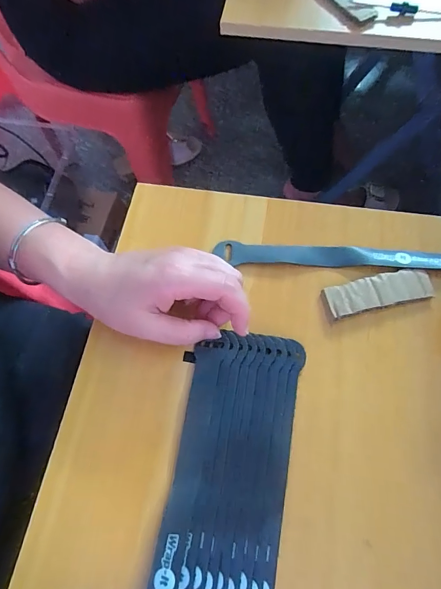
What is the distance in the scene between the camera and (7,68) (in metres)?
0.70

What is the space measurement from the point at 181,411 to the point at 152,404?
22 mm

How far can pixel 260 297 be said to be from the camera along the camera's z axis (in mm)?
299

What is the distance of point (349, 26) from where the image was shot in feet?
1.29

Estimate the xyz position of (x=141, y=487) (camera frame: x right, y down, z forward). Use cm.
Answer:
(-5.5, 13.5, 25.6)

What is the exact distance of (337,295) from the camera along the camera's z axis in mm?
288

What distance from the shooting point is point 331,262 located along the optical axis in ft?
1.02

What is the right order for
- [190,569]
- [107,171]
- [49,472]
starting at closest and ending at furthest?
[190,569] → [49,472] → [107,171]

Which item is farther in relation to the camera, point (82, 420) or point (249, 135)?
point (249, 135)

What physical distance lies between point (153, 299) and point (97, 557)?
17.0 centimetres

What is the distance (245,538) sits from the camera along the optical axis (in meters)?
0.23

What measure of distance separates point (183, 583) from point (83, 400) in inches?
5.39

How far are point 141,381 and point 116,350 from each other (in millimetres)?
31

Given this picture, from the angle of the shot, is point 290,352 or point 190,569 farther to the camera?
point 290,352

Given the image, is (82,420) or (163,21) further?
(163,21)

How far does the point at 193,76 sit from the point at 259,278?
492 millimetres

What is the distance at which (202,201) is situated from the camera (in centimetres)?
35.3

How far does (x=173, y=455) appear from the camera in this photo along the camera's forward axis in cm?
26.6

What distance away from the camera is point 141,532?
9.57 inches

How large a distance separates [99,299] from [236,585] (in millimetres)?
201

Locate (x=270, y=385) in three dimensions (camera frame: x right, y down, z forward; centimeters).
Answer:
(3.7, 6.7, 26.5)

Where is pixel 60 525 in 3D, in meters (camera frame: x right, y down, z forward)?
(-0.105, 0.151, 0.242)

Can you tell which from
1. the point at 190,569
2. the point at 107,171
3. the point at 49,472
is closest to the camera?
the point at 190,569
